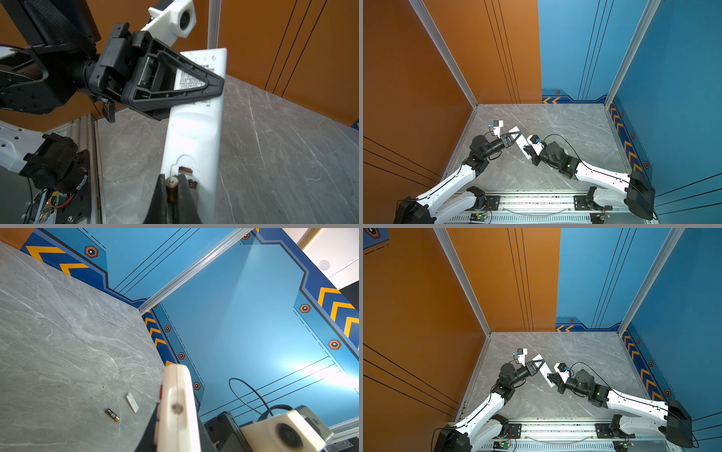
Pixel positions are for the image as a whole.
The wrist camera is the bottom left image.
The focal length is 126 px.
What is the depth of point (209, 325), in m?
0.774
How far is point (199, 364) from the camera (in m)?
0.776
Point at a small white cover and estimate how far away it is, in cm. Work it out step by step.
Pixel: (132, 402)
Edges: (127, 393), (137, 411)
Apparent size = √((137 - 127)² + (411 - 393)²) = 21 px
True size ≈ 6.4 cm
Depth = focal length × true size / apparent size = 126 × 6.4 / 21 = 38.4 cm
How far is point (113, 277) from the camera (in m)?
0.604
